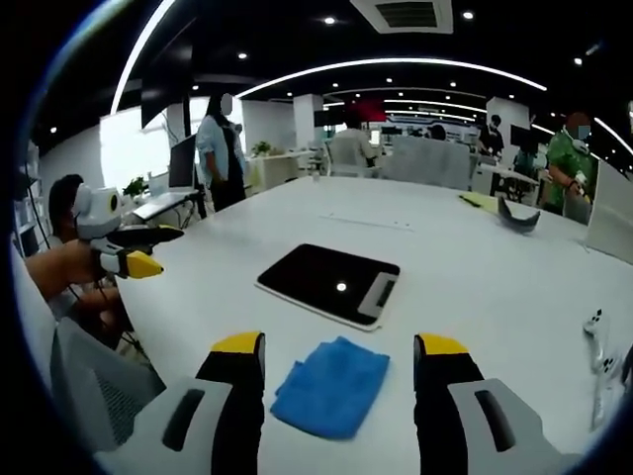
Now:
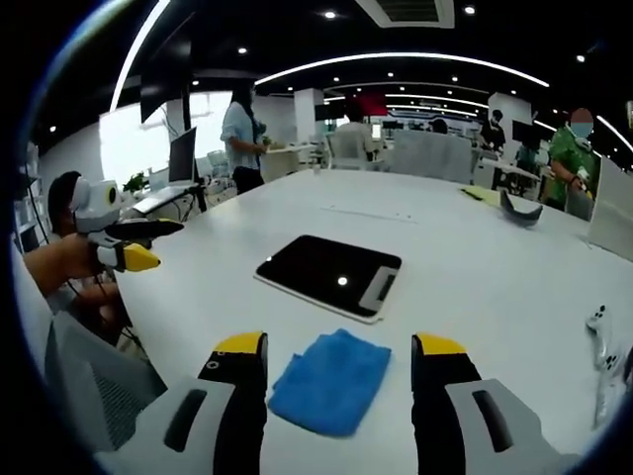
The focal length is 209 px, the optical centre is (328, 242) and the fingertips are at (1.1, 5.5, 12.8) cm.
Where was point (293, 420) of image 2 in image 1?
[295, 424]
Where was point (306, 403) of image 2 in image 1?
[307, 409]
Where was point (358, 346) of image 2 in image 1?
[357, 354]
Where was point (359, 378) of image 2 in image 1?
[358, 385]
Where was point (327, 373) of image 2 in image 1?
[327, 380]
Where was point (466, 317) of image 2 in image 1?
[464, 322]
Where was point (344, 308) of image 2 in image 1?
[344, 316]
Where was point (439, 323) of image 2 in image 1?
[439, 326]
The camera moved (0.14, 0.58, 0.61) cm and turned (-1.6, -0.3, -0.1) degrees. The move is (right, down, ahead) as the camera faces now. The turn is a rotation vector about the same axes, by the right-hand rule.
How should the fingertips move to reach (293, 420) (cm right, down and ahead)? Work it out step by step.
In image 1: (295, 424)
Lens distortion: too large to triangulate
Depth ≈ 14.4 cm
Right of the camera ≈ -3.4 cm
Down from the camera ≈ 17.0 cm
From the fingertips = (right, down, depth) - fingertips = (-3.4, 17.0, 14.4) - (1.1, 5.5, 12.8) = (-4.5, 11.5, 1.6) cm
Would the fingertips close on that exact spot? no
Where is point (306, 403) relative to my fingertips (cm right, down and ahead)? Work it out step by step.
In image 1: (307, 409)
Lens distortion: too large to triangulate
Depth ≈ 15.9 cm
Right of the camera ≈ -2.2 cm
Down from the camera ≈ 15.7 cm
From the fingertips = (right, down, depth) - fingertips = (-2.2, 15.7, 15.9) - (1.1, 5.5, 12.8) = (-3.3, 10.2, 3.1) cm
Would the fingertips close on that exact spot? no
